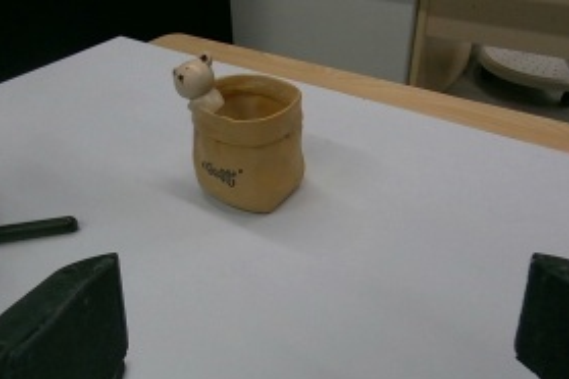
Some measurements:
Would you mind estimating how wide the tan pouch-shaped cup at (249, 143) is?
Close to 7.6 centimetres.
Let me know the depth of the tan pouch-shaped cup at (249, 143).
The depth is 28.7 centimetres.
